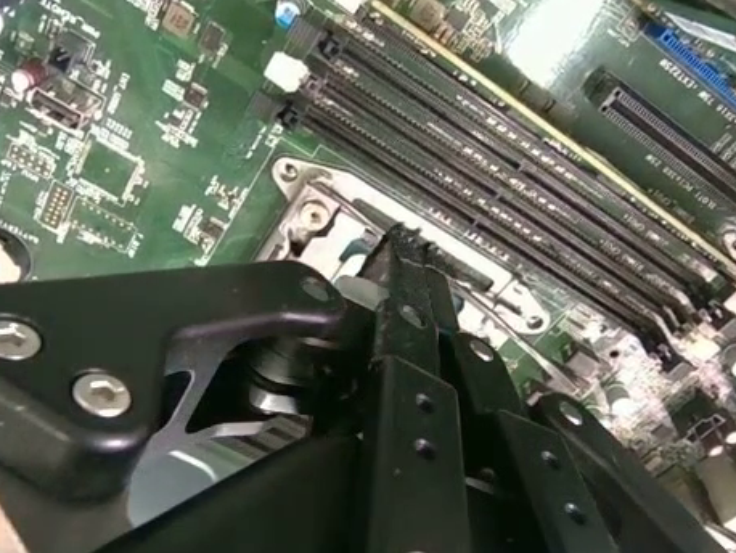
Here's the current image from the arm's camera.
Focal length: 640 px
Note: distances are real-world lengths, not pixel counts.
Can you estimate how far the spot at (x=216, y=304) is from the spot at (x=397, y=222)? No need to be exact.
0.11 m.
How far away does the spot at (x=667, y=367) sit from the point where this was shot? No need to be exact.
0.20 m.
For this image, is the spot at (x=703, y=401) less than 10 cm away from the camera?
Nope.
